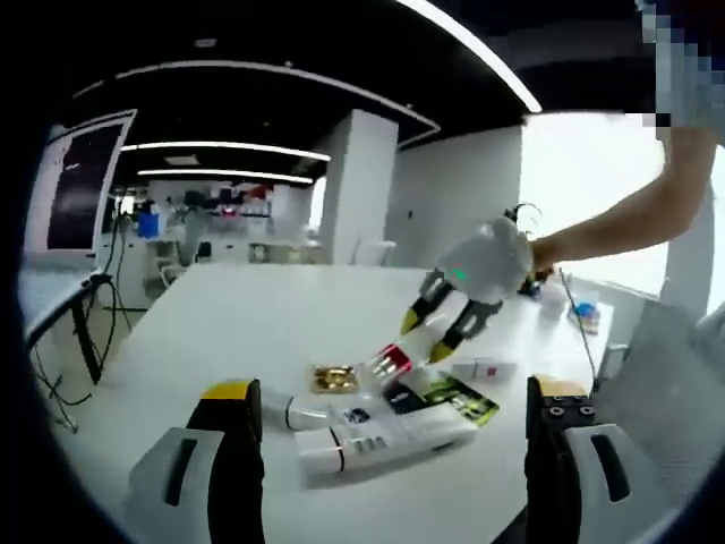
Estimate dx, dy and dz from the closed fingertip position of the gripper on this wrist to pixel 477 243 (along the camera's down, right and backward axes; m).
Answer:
(-0.079, 0.076, -0.058)

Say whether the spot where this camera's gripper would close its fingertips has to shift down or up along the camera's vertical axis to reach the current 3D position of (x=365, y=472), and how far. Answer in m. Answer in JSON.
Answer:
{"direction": "down", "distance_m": 0.120}

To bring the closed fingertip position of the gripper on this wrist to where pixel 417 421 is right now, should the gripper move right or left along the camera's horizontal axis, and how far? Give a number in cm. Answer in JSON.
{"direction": "right", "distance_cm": 3.4}

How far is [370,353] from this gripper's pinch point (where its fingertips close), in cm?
27.8

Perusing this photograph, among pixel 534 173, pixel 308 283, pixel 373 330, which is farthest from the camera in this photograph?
pixel 534 173

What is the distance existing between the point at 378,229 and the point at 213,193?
11.814 ft

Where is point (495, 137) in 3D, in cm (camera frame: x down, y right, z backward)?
(-166.8, 128.5, -226.5)

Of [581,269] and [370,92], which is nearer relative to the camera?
[581,269]

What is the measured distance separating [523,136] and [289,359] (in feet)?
9.657

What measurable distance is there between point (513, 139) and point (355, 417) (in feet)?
9.647

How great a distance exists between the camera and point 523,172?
6.864 feet

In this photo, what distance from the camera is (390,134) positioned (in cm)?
269.6

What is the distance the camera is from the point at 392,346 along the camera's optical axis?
26.8 centimetres

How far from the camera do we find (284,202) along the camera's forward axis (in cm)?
463.0

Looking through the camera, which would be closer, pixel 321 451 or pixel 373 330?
pixel 321 451

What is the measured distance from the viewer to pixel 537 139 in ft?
6.247

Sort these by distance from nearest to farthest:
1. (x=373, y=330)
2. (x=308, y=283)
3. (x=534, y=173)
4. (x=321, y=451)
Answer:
(x=321, y=451), (x=373, y=330), (x=308, y=283), (x=534, y=173)

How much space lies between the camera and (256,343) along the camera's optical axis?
0.344 m

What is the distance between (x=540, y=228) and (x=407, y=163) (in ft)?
7.210

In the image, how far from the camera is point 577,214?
5.572 feet

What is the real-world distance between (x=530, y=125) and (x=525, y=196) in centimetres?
90.6

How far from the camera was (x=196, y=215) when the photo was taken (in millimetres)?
3141

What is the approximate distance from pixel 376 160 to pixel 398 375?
2928mm

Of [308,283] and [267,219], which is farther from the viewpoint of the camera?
[267,219]

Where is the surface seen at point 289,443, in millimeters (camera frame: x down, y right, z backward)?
(157, -93, -175)

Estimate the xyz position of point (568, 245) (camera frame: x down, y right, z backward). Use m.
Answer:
(-0.040, 0.213, -0.221)

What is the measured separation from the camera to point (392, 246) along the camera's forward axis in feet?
5.319
